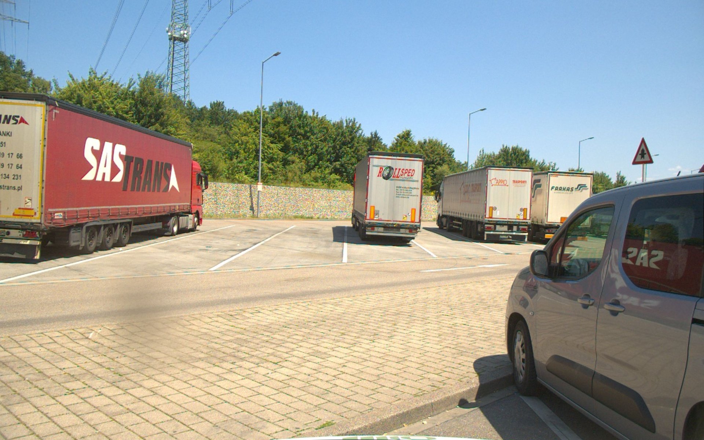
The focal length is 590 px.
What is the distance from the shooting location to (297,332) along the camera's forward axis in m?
6.85

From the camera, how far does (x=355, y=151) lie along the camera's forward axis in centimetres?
6104

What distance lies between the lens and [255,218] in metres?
46.7

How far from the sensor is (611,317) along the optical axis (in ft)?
12.2

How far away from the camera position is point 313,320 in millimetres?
7722

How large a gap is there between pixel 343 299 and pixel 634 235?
20.2 feet

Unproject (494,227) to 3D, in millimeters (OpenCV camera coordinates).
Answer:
(7462, 580, 32362)

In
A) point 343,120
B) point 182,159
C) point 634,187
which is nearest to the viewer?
point 634,187

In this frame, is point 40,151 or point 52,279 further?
point 40,151

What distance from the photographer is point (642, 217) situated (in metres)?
3.55

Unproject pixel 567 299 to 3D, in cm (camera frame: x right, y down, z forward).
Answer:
(156, 59, 439)

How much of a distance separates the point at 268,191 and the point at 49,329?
140 ft

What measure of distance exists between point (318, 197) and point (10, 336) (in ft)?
154

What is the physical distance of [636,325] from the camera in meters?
3.45

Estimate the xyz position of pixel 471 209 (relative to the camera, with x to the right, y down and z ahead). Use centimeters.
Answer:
(680, -37, 3536)

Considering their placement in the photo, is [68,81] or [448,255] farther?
[68,81]

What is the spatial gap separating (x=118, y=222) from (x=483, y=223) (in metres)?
20.3

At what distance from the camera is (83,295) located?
1036 centimetres

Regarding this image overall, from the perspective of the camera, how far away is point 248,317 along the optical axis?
7.66 m

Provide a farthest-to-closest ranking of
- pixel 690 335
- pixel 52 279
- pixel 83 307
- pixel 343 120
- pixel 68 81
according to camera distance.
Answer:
pixel 343 120 → pixel 68 81 → pixel 52 279 → pixel 83 307 → pixel 690 335

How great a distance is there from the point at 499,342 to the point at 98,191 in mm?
14584

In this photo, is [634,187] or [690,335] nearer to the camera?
[690,335]

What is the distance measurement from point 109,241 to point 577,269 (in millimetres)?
17393
